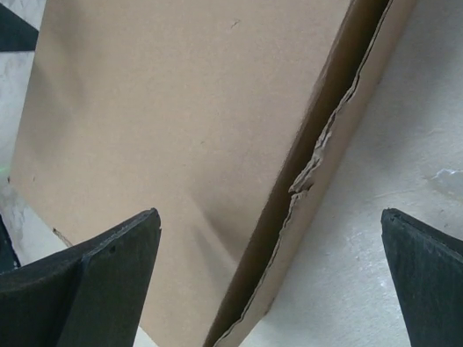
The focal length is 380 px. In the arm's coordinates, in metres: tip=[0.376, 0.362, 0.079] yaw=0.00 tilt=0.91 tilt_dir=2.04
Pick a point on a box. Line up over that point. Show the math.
Box: pixel (220, 28)
Where the gripper would land: (276, 207)
Offset right in the picture ~ -0.023 m
Offset up in the picture ~ 0.072 m
Picture right, in the arm's axes = (cos(yaw), sin(yaw)) = (cos(0.00), sin(0.00)) = (1.000, 0.000)
Picture up, in the arm's axes = (-sin(yaw), cos(yaw)) = (0.000, 1.000)
Move = offset right * picture right + offset up * picture up = -0.023 * (1.000, 0.000) + 0.072 * (0.000, 1.000) = (-0.023, 0.072) m
Target = tip + move = (0.376, 0.362) + (-0.023, 0.072) = (0.353, 0.434) m
Distance to move = sqrt((-0.023)**2 + 0.072**2) = 0.076 m
Already lined up (within 0.02 m)? 0.076 >= 0.02, so no
